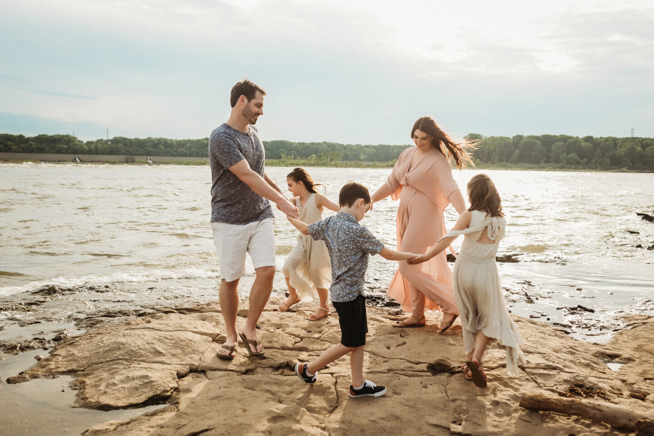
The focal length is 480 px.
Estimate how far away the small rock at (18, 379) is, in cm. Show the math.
Opposite edges: (6, 381), (29, 376)
Real size ≈ 18.6 cm
Apparent size = √((29 − 6)² + (381 − 376)²) = 24 px
Distance from the camera = focal length × real size ÷ apparent size = 480 × 18.6 ÷ 24 = 372.0 cm
